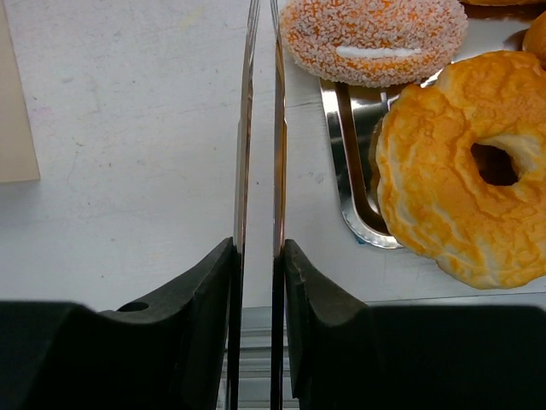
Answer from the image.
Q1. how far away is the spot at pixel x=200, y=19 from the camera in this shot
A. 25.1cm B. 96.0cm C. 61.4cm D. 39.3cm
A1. A.

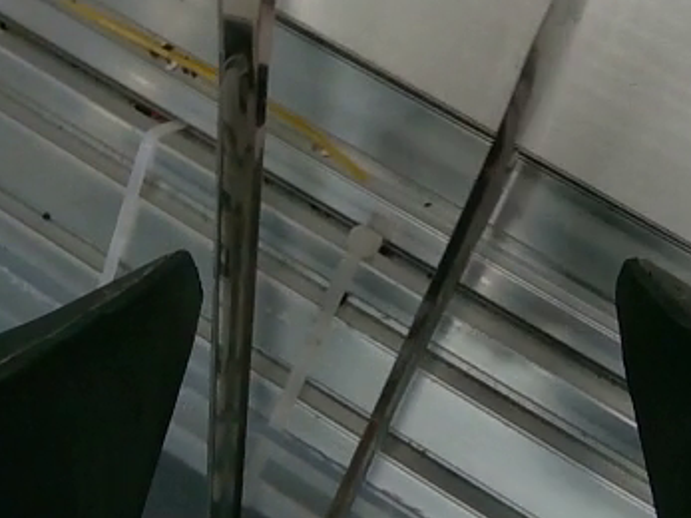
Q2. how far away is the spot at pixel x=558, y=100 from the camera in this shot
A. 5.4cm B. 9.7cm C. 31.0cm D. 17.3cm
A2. D.

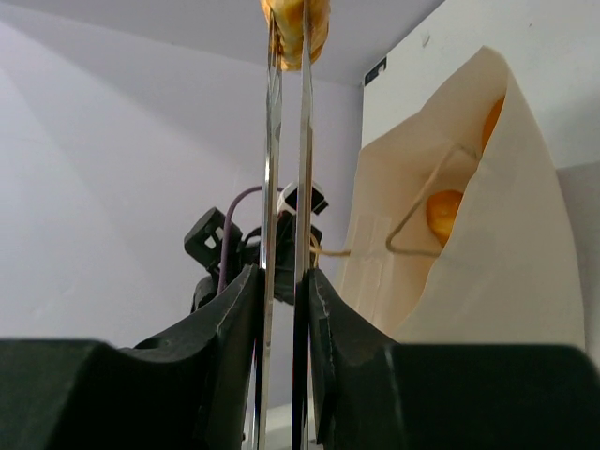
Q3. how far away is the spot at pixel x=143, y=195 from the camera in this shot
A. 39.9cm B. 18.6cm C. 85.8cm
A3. C.

